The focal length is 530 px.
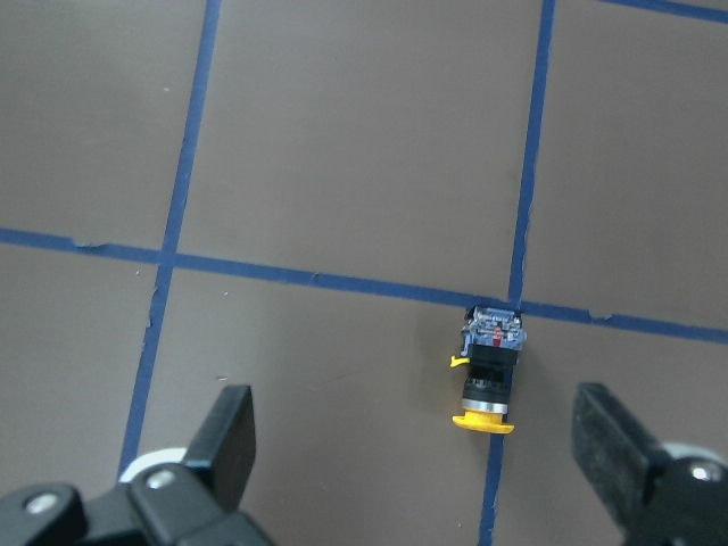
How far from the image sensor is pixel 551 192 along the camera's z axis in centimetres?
37.6

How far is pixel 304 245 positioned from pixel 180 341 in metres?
0.104

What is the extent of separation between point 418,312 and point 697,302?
199mm

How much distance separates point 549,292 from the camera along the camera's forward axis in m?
0.369

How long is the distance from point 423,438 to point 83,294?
0.244 meters

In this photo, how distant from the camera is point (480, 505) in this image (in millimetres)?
351

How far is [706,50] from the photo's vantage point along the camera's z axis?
395mm

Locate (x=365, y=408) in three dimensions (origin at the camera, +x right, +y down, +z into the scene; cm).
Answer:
(-0.5, 9.1, 35.3)

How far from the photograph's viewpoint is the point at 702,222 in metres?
0.380

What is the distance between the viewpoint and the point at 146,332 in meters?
0.350

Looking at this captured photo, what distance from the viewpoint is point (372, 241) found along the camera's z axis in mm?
365

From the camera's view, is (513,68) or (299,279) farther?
(513,68)

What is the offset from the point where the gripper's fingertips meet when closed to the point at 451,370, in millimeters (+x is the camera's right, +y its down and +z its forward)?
(41, 28, 201)

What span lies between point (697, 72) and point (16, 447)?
21.20 inches

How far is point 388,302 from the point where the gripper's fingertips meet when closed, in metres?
0.203

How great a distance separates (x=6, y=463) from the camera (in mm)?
337

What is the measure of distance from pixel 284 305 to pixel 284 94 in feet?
0.483

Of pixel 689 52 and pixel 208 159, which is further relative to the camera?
pixel 689 52

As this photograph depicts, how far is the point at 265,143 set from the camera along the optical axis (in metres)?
0.368

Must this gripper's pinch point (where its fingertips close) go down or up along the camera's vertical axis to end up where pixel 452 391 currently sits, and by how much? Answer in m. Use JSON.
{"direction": "down", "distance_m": 0.043}

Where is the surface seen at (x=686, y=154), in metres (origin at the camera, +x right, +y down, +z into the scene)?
(0.227, -0.085, 0.385)

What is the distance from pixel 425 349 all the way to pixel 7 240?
0.288 metres

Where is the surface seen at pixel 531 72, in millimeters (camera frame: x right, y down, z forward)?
(114, -144, 385)

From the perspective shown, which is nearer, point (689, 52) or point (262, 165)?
point (262, 165)

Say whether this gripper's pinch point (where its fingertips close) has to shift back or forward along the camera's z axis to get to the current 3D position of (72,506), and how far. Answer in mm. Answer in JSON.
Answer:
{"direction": "back", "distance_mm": 64}
